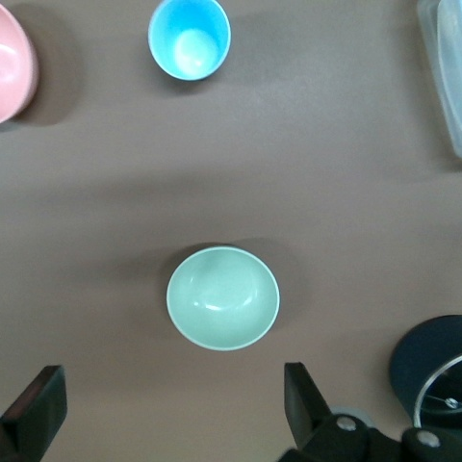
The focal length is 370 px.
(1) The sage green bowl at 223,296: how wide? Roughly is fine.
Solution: about 0.14 m
